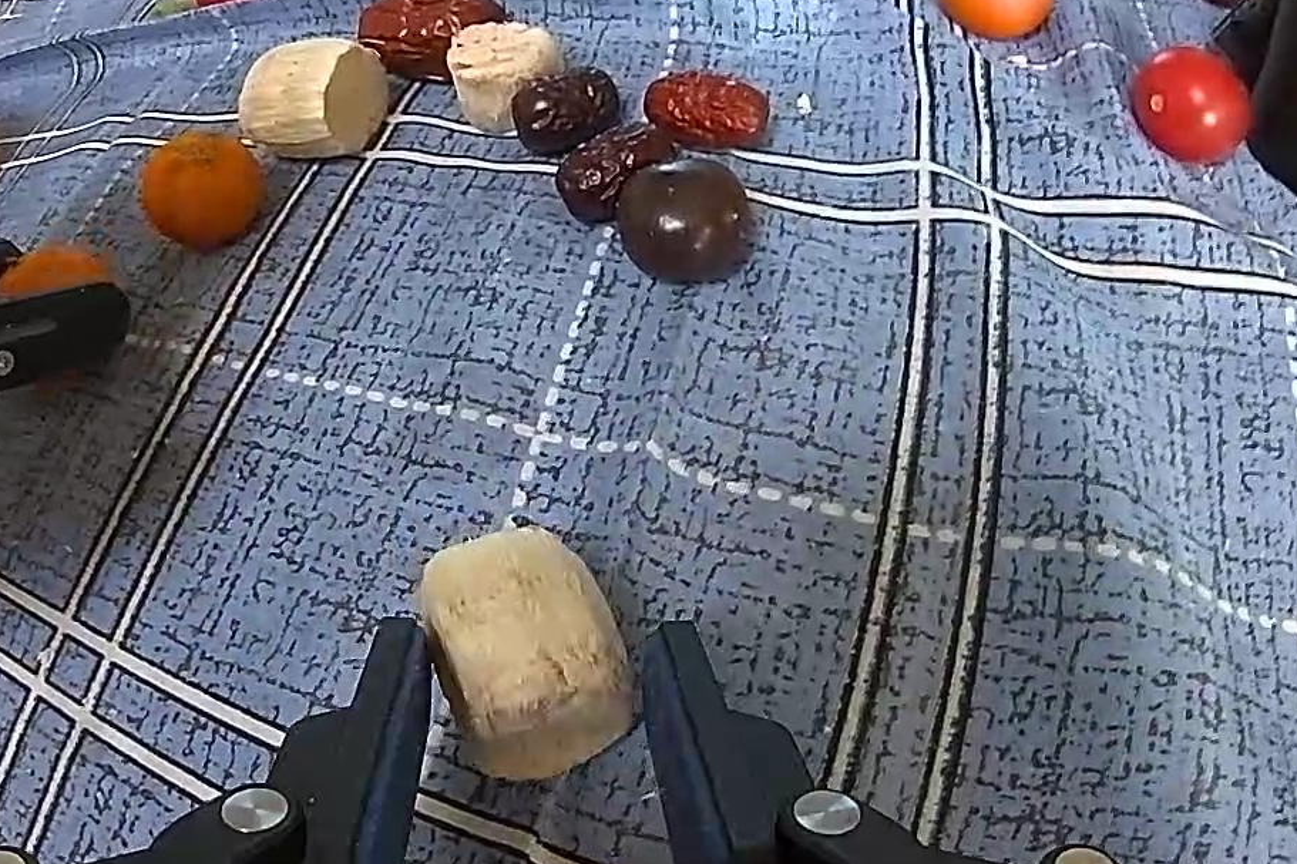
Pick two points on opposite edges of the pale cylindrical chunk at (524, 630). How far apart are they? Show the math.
Real size ~ 3.4 cm
Edge pixels: (496, 530), (564, 773)
Apparent size = sqrt((564 - 496)**2 + (773 - 530)**2) = 252 px
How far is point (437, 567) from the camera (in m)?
0.118
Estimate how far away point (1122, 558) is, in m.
0.121
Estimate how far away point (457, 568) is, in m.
0.116
